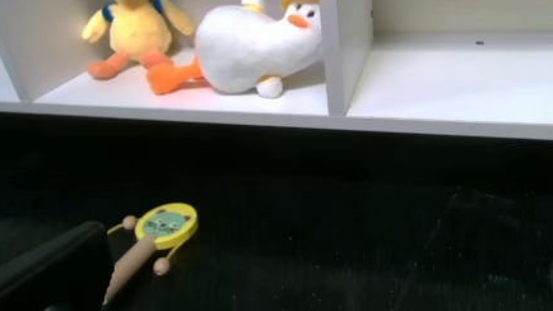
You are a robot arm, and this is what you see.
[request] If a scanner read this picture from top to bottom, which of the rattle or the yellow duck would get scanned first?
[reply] the yellow duck
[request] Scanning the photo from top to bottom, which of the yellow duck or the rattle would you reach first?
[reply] the yellow duck
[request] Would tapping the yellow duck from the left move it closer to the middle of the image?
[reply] yes
